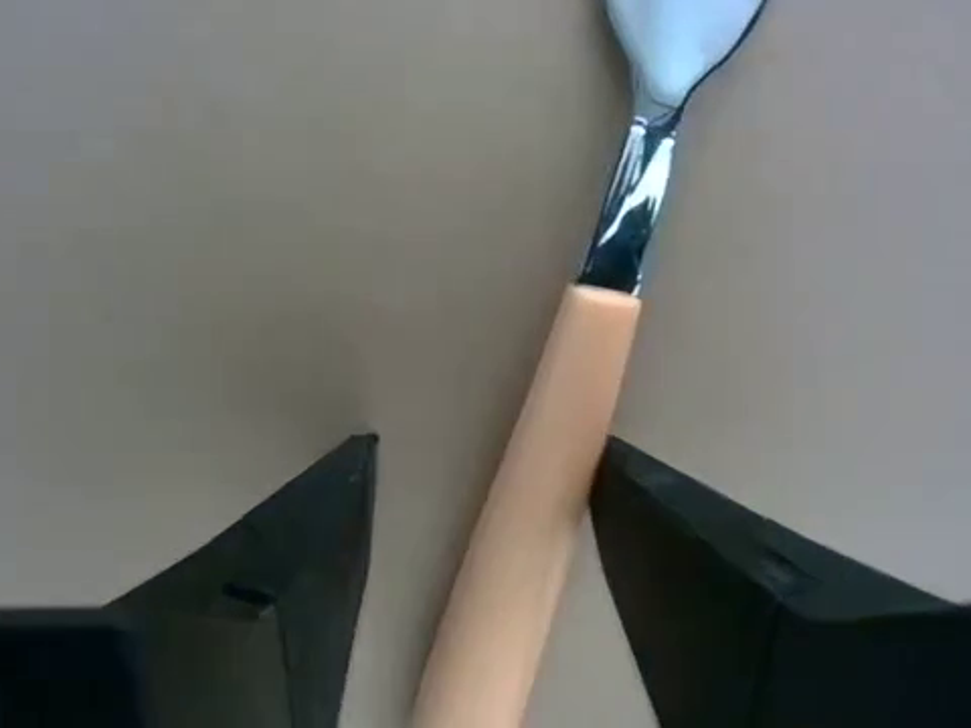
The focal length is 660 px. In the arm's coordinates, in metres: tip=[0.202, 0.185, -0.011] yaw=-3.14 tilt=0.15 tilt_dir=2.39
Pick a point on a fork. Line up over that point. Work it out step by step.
Fork: pixel (557, 456)
Spot straight below the gripper: (497, 472)
Offset right in the image ≈ 0.009 m
Offset up in the image ≈ 0.005 m
Image right, in the arm's axes = (cos(yaw), sin(yaw)) = (cos(-3.14), sin(-3.14)) = (-1.000, -0.002)
Image up, in the arm's axes = (-sin(yaw), cos(yaw)) = (0.002, -1.000)
Move = offset right × image right + offset up × image up = 0.009 × (-1.000, -0.002) + 0.005 × (0.002, -1.000) = (-0.009, -0.005) m
Goal = tip + move = (0.202, 0.185) + (-0.009, -0.005) = (0.193, 0.180) m
Length of the move = √((-0.009)² + (-0.005)²) = 0.010 m
Lined up already (within 0.02 m)? 0.010 < 0.02, so yes
